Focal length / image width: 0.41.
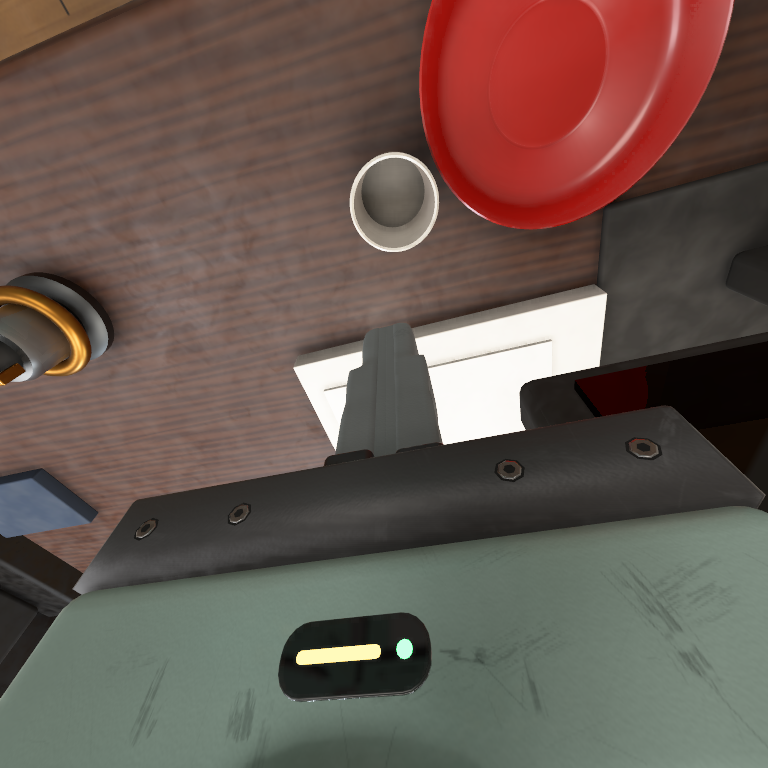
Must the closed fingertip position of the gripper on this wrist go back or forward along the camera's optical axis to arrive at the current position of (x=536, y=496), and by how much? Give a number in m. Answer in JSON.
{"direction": "back", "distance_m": 0.099}

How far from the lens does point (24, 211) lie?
424 mm

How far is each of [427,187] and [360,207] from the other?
0.075m

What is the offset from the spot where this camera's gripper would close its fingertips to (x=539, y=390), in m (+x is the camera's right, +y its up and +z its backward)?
(0.141, -0.023, -0.169)

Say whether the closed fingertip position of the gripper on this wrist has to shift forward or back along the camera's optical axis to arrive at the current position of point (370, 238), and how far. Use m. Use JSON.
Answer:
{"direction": "forward", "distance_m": 0.202}

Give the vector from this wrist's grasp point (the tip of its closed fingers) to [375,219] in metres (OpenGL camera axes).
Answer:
(-0.014, 0.184, -0.269)

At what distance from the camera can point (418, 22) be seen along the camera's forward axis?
326 mm

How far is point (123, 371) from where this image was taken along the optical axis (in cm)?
56.2

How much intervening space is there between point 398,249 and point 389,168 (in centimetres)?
11.1

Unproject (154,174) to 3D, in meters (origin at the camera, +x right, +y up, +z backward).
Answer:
(-0.266, 0.243, -0.400)

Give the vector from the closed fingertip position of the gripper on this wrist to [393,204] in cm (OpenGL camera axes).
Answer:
(0.8, 19.7, -25.9)

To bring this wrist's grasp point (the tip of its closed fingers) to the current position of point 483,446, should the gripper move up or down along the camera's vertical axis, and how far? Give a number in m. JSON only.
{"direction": "down", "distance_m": 0.028}

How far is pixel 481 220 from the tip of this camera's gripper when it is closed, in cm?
35.1

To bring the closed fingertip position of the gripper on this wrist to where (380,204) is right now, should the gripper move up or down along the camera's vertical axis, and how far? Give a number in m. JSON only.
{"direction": "up", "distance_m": 0.197}

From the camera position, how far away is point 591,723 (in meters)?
0.032

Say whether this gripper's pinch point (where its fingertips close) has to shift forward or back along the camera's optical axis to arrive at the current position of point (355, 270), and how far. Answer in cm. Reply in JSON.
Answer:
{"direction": "forward", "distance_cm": 31.1}

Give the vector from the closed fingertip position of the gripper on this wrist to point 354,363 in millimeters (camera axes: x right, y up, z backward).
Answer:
(-47, 13, -356)

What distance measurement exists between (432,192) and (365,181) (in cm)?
10.3

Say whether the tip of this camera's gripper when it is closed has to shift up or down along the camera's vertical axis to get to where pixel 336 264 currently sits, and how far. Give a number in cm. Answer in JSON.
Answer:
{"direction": "up", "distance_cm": 14.2}

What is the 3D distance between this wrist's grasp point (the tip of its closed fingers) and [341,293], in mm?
354
